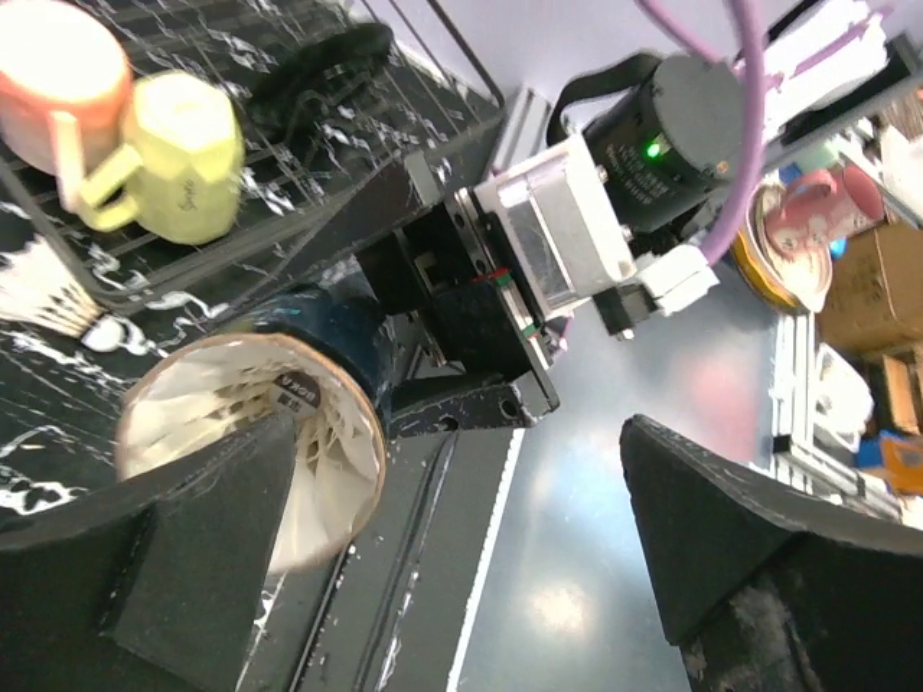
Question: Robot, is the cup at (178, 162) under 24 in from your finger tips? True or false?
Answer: True.

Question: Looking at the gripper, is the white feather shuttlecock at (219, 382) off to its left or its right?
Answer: Left.

